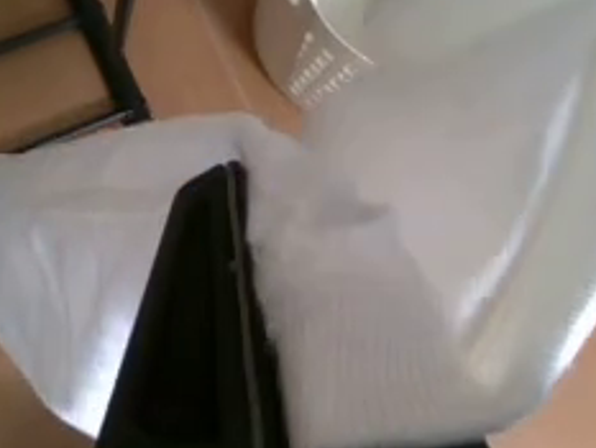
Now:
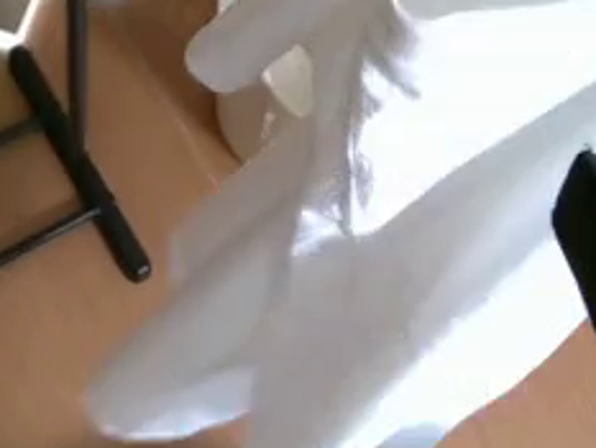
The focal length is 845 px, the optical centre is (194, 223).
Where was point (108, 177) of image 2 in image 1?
[141, 82]
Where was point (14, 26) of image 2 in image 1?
out of view
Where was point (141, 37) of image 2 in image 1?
out of view
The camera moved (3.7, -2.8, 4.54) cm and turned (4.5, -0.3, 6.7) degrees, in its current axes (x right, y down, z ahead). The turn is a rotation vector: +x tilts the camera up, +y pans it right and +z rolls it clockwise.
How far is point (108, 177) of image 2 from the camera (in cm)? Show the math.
Same point in image 1: (141, 82)
Lens distortion: small
Corrected for the turn = (141, 82) rotated by (-4.5, 0.3, -6.7) degrees = (134, 156)
Disparity in x = 134 − 108 = 26 px
Pixels from centre = 134 − 194 = -60 px
Depth = (focal length × move right − pixels from centre × move ahead) ÷ disparity = (845 × 3.7 − (-60) × 4.54) ÷ 26 = (3126.5 − (-272.4)) ÷ 26 = 3398.9 ÷ 26 = 130.7 cm
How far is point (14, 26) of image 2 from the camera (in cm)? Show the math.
Same point in image 1: out of view, so can't triangulate
Depth by eye ≈ 129.3 cm
